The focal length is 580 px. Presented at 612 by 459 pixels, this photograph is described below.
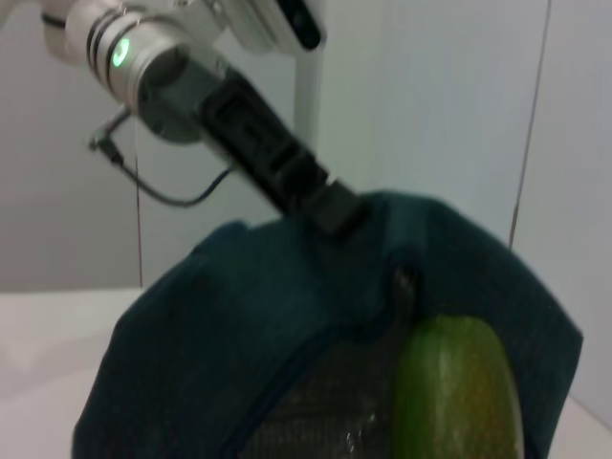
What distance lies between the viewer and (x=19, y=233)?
136.8 centimetres

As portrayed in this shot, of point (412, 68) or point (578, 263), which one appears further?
point (412, 68)

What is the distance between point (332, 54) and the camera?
111.7 cm

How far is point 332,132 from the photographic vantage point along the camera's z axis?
1.122 meters

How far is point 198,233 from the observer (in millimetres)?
1460

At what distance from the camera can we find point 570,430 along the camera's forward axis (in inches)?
20.42

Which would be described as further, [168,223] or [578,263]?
[168,223]

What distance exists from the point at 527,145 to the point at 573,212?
8.4 cm

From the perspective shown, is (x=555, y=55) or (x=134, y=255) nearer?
(x=555, y=55)

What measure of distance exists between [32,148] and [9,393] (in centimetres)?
94.2

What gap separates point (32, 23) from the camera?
1.267m

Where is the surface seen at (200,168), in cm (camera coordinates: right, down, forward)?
(-27.1, -15.1, 140.1)

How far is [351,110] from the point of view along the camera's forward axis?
1.017 metres

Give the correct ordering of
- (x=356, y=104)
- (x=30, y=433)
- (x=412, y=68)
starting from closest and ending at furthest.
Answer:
(x=30, y=433), (x=412, y=68), (x=356, y=104)

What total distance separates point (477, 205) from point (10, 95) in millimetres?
1088

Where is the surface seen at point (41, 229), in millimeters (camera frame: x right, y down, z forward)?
(-639, -5, 1380)

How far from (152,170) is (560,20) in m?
1.067

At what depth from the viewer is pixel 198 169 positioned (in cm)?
140.2

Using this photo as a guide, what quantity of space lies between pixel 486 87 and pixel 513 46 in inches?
2.12

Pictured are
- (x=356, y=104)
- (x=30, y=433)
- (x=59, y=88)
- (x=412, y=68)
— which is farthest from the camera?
(x=59, y=88)

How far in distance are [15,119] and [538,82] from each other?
114.9cm

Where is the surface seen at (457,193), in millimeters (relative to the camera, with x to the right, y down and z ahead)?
(167, -43, 666)

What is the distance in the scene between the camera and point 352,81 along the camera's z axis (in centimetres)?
100.9
